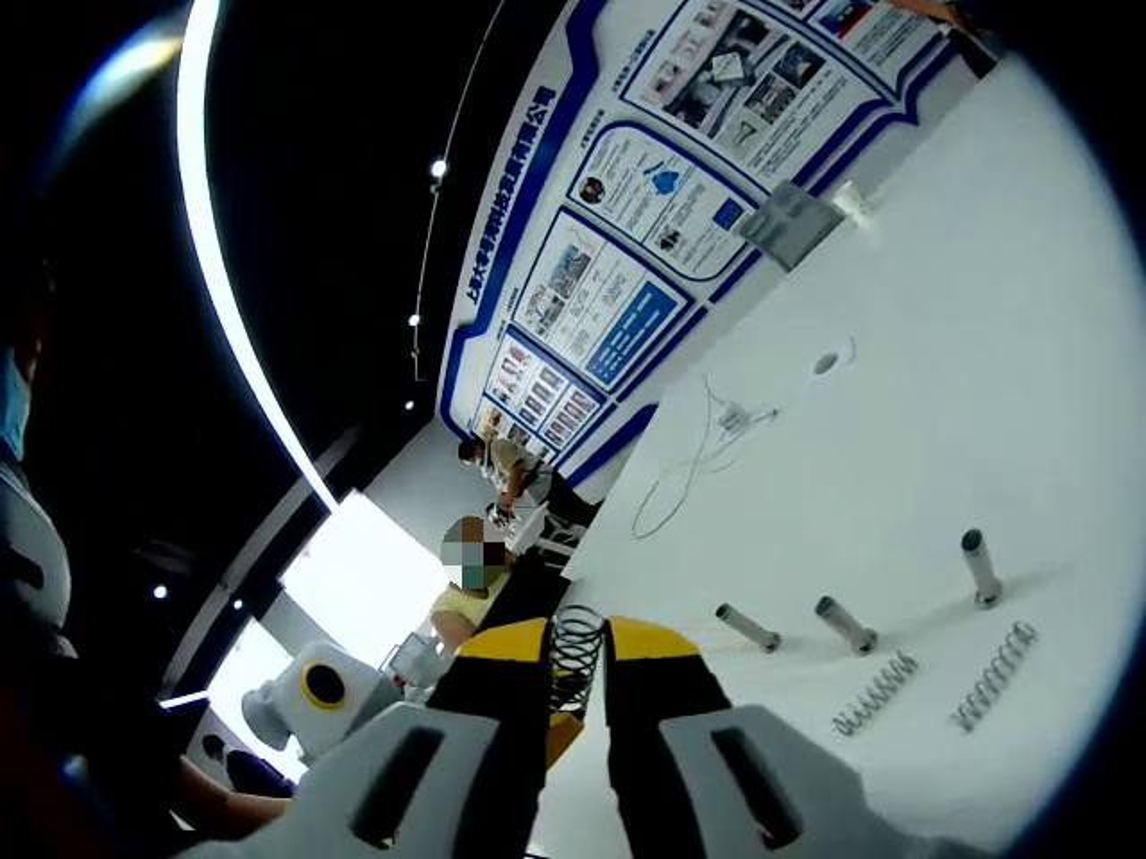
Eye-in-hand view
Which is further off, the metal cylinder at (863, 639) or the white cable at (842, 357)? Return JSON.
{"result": "white cable"}
